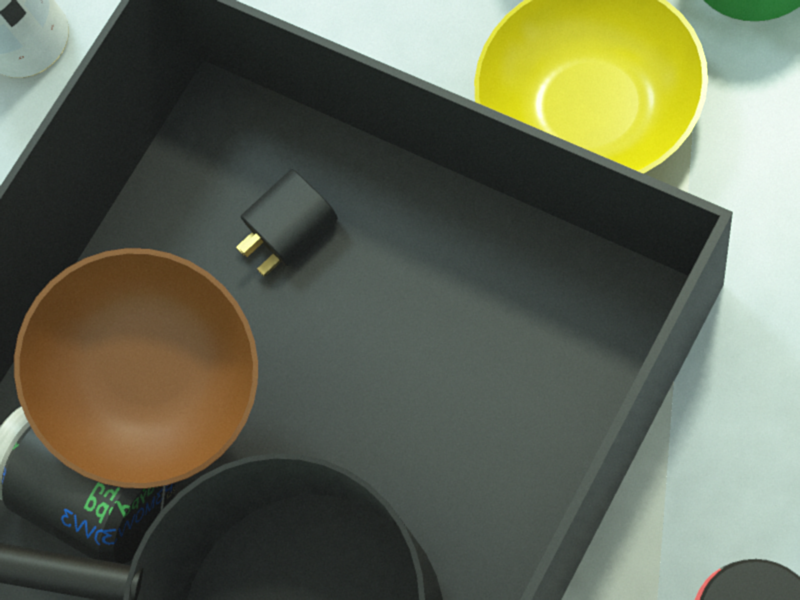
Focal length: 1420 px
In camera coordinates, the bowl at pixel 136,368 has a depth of 0.862 meters.
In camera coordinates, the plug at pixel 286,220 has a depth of 0.919 meters.
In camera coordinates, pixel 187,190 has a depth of 0.975 meters.
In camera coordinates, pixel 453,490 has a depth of 0.875 meters.
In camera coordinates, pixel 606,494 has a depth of 0.818 meters.
